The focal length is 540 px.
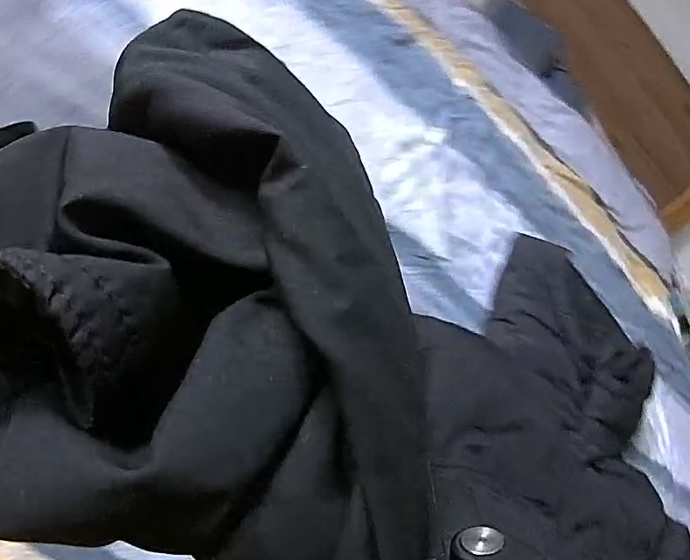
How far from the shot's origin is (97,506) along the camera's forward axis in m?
0.061

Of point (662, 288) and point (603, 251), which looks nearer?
point (603, 251)

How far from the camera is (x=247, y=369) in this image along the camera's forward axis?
71 mm

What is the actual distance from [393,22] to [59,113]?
2.823 feet

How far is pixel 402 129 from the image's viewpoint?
71.5 centimetres

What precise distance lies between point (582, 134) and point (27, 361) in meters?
1.650

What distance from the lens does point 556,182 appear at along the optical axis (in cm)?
123.5

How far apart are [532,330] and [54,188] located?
1.784ft

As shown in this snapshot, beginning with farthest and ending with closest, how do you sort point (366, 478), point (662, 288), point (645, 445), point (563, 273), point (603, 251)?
point (662, 288) → point (603, 251) → point (645, 445) → point (563, 273) → point (366, 478)

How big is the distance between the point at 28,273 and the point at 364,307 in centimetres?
4.9

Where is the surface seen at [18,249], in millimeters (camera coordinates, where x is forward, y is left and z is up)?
(68, 48, 5)

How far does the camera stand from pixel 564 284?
588 millimetres

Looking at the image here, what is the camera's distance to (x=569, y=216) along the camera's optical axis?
114.0 centimetres

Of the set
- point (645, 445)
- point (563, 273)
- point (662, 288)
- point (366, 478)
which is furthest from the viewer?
point (662, 288)

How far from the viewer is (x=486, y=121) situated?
1.055 meters

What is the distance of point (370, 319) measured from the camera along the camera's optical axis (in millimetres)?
79

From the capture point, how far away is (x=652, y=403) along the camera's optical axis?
874 millimetres

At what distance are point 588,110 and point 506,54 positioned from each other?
0.424m

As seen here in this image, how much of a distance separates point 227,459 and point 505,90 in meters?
1.485

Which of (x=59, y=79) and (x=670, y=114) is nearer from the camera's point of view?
(x=59, y=79)

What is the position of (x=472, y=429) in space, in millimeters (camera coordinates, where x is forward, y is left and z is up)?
(402, -100, -117)

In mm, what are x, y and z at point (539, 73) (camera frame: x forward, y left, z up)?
(1512, -598, 647)

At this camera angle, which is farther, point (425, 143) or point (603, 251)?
point (603, 251)
